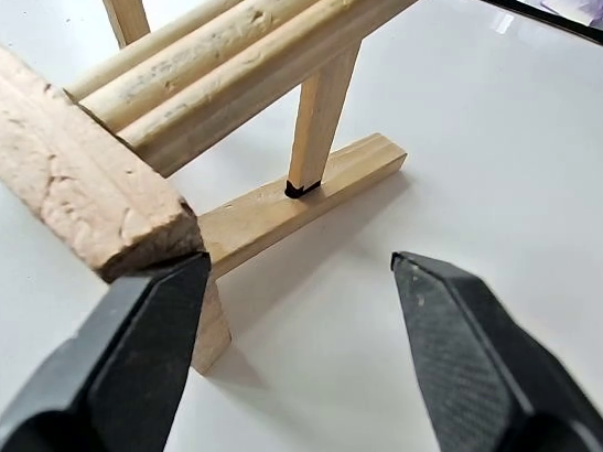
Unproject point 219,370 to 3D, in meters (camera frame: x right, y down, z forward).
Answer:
(-0.043, 0.077, 0.175)

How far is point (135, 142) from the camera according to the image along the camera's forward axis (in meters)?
0.094

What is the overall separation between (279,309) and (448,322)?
142 millimetres

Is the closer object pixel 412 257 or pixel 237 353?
pixel 412 257

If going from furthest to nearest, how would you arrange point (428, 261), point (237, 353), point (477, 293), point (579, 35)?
point (579, 35) → point (237, 353) → point (428, 261) → point (477, 293)

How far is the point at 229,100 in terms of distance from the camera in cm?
10.1

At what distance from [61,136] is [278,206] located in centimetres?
13.7

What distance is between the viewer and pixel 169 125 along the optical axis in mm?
96

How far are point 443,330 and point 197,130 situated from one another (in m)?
0.084

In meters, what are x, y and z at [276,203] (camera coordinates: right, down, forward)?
(-0.016, -0.014, 0.217)

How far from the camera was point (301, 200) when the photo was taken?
0.222 metres

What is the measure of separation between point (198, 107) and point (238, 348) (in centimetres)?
13.2

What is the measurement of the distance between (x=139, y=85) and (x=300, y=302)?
0.143 m

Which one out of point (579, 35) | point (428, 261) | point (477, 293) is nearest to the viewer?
point (477, 293)

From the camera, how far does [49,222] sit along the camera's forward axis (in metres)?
0.075

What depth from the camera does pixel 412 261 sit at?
0.298 ft

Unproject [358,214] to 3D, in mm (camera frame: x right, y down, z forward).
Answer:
(43, -9, 249)

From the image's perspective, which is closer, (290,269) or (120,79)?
(120,79)

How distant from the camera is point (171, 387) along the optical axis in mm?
78

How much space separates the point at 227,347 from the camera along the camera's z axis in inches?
7.20

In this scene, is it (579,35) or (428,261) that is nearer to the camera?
(428,261)

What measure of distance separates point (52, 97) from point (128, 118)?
0.020 metres

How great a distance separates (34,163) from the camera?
8.3 cm
